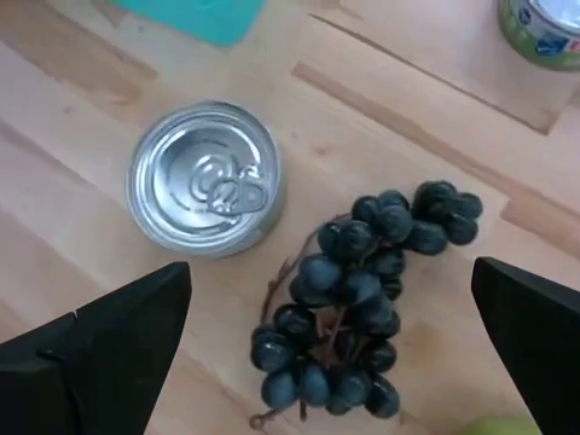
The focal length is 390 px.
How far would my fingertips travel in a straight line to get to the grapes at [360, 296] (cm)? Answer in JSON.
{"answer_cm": 7.1}
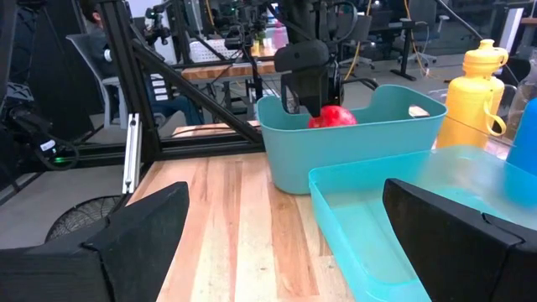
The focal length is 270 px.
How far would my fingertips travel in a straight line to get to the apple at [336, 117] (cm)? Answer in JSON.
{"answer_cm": 31.8}
